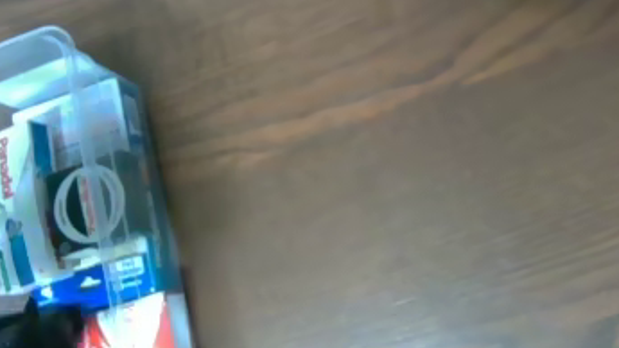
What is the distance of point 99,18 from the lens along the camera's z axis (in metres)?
0.517

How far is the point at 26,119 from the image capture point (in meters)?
0.456

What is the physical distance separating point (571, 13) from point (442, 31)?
0.092 m

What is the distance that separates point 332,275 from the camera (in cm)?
42.7

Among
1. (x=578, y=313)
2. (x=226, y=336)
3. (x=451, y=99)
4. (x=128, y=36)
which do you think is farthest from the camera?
(x=128, y=36)

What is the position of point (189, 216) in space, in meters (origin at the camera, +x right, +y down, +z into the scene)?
(-0.093, 0.032, 0.469)

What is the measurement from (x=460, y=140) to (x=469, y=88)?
0.039 meters

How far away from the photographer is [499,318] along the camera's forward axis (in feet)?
1.273

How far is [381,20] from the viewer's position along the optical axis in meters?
0.438

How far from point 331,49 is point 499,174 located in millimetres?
160

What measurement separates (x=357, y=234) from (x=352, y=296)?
0.045 m

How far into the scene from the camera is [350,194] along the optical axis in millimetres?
430

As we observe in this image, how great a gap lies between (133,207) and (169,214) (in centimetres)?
4.4

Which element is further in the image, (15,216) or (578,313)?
(15,216)

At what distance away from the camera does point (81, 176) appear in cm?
43.4

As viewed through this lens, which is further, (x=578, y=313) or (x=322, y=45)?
(x=322, y=45)

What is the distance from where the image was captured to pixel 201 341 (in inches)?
17.84

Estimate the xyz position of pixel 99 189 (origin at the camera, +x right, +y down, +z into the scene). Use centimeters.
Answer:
(-14.7, 1.0, 42.6)

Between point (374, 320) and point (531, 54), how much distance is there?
0.220 metres

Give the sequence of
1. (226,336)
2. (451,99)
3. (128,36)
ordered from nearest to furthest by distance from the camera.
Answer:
(451,99) → (226,336) → (128,36)

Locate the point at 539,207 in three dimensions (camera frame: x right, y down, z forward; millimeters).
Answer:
(158, 23, 388)

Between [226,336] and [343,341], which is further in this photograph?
[226,336]

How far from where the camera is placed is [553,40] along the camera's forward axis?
397mm
